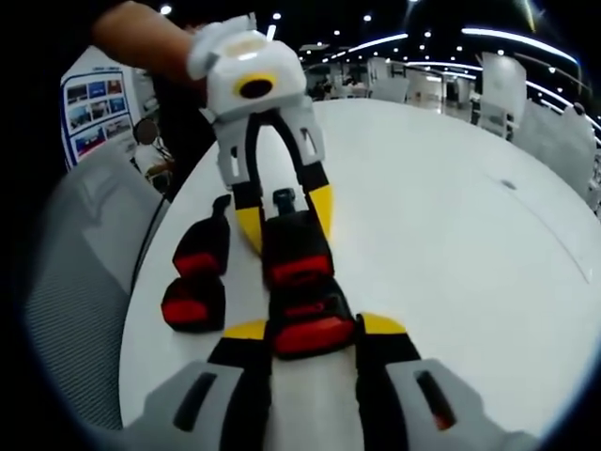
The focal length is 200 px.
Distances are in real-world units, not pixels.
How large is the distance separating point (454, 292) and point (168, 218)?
0.390 m

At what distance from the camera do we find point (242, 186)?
0.519ft

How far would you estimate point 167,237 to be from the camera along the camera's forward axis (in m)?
0.234

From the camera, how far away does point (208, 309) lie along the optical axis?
0.117 meters

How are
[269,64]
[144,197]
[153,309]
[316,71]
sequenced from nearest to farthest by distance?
[269,64] < [153,309] < [144,197] < [316,71]

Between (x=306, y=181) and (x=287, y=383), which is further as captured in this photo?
(x=306, y=181)

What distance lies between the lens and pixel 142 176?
0.272 meters

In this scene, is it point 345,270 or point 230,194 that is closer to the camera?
point 345,270

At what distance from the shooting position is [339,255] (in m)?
0.171

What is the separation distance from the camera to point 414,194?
22.6cm

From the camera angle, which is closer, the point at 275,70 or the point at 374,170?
the point at 275,70

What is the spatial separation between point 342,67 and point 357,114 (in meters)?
5.394

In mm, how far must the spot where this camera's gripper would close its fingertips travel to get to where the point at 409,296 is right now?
75

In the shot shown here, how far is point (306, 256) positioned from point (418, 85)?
6.067 m

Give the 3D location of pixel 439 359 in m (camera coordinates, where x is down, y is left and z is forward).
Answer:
(0.085, -0.087, 0.088)

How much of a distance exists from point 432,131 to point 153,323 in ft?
2.398

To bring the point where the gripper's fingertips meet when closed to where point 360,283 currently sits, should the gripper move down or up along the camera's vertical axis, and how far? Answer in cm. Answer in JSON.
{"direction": "up", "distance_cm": 2.1}

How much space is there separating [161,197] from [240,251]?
26.1 cm

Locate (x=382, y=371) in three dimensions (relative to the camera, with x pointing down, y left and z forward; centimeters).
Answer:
(5.0, -2.7, 5.3)

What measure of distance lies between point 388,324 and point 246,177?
148 mm

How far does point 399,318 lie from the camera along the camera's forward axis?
0.388 ft

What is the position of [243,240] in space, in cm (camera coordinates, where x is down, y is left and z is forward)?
(1.0, 6.7, 20.4)

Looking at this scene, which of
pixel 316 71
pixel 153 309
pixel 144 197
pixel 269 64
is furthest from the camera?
pixel 316 71

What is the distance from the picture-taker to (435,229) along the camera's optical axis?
0.176 meters

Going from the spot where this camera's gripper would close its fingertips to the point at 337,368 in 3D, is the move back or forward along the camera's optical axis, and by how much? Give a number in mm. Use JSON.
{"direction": "back", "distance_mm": 25}

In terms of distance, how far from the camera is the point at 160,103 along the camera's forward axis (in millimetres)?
685

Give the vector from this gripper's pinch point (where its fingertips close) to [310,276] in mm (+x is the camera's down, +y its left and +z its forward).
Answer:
(-30, 1, 10)
